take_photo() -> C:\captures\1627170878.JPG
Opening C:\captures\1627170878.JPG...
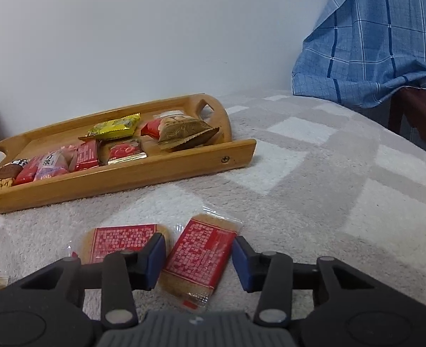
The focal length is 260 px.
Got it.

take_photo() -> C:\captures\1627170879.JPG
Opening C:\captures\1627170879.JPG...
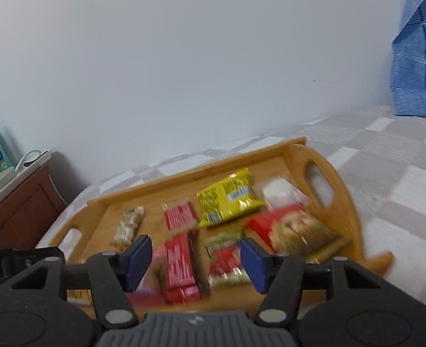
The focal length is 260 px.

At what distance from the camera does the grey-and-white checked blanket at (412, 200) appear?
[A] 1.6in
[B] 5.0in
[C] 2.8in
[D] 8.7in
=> D
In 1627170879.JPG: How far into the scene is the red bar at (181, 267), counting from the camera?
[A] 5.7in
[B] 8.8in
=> B
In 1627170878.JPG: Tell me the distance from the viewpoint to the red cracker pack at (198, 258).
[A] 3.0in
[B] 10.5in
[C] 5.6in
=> C
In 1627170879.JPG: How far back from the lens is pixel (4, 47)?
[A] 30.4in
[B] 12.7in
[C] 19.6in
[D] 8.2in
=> C
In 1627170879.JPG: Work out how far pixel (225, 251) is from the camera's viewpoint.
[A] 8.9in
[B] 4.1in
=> A
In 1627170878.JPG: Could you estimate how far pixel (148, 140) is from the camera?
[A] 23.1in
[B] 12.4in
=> B
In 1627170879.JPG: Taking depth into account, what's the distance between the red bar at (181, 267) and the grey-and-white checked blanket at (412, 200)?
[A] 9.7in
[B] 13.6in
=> A
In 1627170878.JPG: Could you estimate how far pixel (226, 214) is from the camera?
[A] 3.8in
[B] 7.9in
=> B
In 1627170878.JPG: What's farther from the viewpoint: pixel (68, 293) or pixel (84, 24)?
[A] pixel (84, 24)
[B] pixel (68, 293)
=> A
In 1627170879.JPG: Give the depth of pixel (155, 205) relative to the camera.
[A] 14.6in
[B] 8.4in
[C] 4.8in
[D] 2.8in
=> A
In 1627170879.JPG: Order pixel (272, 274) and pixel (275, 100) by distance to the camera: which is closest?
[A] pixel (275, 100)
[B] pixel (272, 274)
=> B
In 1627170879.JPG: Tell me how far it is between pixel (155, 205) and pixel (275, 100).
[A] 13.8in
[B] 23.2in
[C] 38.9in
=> A
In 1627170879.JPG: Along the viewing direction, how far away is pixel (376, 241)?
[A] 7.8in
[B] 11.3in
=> A
